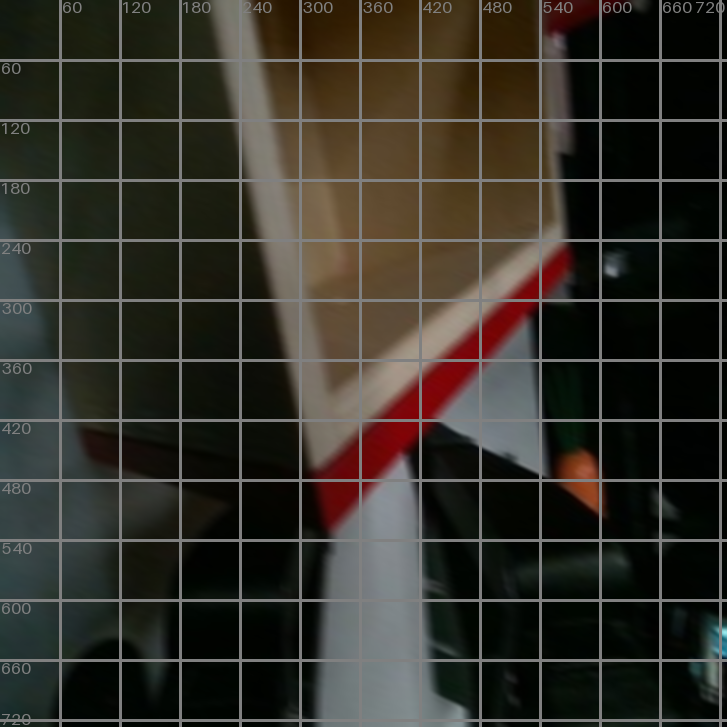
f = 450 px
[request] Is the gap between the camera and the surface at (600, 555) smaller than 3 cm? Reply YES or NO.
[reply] NO
